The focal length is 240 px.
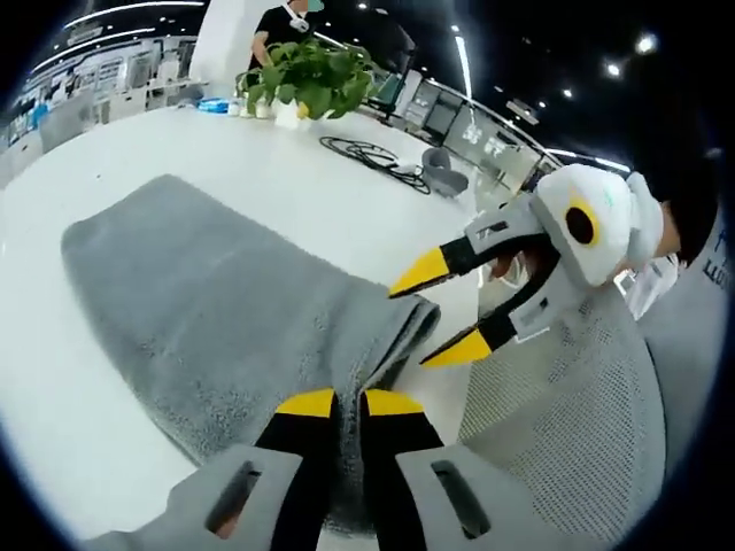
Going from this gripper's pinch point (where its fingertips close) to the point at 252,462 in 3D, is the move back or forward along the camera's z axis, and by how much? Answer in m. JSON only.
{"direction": "back", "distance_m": 0.076}

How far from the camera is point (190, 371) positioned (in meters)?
0.110

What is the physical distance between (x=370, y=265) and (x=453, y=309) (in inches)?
4.40

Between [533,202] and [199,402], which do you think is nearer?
[199,402]

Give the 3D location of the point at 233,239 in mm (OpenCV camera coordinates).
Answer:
(-108, -35, 188)

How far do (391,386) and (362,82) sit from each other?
2.245 feet

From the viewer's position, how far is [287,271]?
0.599 feet

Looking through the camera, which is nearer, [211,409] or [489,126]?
[211,409]

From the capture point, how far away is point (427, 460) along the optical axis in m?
0.052

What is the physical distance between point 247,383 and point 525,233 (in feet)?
0.672

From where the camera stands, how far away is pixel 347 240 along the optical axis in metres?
0.285

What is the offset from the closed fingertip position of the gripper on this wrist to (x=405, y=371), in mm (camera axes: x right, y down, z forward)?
(42, 26, 66)

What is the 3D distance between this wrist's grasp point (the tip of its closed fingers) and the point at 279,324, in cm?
5.9

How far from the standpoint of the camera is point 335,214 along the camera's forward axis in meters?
0.319

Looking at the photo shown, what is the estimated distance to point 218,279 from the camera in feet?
0.513

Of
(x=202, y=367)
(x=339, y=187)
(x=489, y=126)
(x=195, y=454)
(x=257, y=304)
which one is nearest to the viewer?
(x=195, y=454)

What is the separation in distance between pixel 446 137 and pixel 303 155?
244.09 inches

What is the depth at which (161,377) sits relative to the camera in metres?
0.100

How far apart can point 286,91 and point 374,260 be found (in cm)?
50.9

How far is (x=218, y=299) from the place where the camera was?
14.6cm

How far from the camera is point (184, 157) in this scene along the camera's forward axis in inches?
11.86

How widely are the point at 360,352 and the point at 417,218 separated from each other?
13.21 inches

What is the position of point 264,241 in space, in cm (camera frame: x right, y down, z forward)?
(-8.1, -3.3, 19.7)

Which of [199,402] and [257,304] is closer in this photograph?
[199,402]

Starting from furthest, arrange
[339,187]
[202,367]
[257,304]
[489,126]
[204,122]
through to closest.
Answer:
[489,126], [204,122], [339,187], [257,304], [202,367]

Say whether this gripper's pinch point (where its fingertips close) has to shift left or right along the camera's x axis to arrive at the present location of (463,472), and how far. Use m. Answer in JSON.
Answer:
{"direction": "right", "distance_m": 0.031}

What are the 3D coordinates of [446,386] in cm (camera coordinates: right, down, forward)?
(7.7, 9.4, 19.2)
